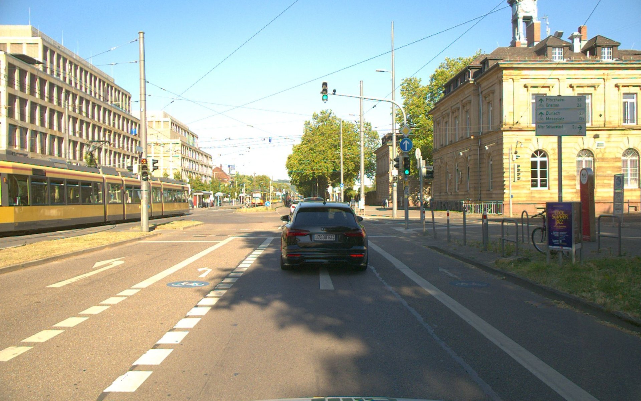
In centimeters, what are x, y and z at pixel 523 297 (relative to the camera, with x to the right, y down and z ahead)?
(313, 151, 854)

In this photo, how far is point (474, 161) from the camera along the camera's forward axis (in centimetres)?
4398

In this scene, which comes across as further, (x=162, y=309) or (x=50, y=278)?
(x=50, y=278)

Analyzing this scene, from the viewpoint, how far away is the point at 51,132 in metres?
79.7

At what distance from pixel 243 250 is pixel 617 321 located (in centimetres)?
1073

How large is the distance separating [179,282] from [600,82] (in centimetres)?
3834

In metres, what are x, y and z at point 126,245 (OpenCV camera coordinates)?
(-6.39, 1.48, 17.31)

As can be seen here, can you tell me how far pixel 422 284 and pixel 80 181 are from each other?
24503 millimetres

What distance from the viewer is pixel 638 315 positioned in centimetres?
657

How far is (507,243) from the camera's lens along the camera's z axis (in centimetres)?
1570

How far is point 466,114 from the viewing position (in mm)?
46447

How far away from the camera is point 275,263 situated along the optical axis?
12.8 meters

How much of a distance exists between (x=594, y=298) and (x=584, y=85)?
117 ft

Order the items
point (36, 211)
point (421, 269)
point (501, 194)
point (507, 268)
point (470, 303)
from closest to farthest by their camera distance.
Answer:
point (470, 303) < point (507, 268) < point (421, 269) < point (36, 211) < point (501, 194)

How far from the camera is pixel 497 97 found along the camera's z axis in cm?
3991

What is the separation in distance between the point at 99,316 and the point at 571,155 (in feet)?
126

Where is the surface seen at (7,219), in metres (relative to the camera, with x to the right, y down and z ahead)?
(-12.89, 0.85, 21.85)

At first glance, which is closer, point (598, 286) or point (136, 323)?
point (136, 323)

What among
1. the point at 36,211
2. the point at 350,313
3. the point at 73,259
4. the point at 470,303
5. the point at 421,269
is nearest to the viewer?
the point at 350,313

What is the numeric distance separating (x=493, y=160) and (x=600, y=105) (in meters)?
8.29

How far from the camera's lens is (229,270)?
1148 cm

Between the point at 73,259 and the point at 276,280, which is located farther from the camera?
the point at 73,259

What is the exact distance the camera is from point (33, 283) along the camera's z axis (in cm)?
964
